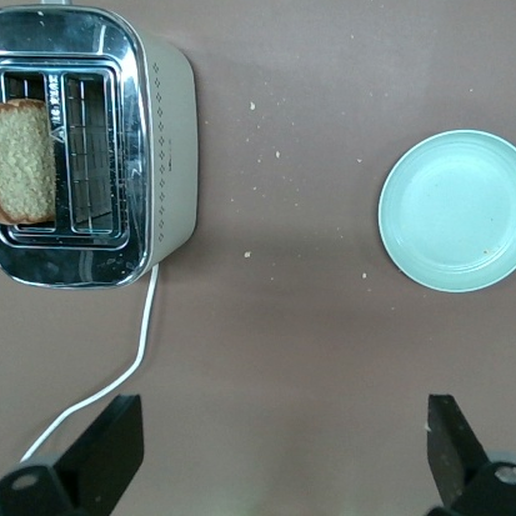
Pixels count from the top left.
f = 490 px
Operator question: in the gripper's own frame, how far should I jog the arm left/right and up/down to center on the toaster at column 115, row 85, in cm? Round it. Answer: Aligning the claw with the toaster at column 115, row 85 in the tool frame takes 16 cm to the left and 15 cm up.
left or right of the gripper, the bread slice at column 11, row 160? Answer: Easy: left.
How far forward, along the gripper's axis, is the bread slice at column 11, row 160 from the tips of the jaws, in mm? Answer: Approx. 235 mm.
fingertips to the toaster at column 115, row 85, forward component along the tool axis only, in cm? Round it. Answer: 25 cm more.
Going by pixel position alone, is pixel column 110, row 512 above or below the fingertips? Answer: Pixel column 110, row 512 appears below the fingertips in the frame.
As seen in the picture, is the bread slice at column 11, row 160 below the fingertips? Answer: No.
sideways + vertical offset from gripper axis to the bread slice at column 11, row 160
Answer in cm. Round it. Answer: It's 24 cm to the left and 9 cm up.
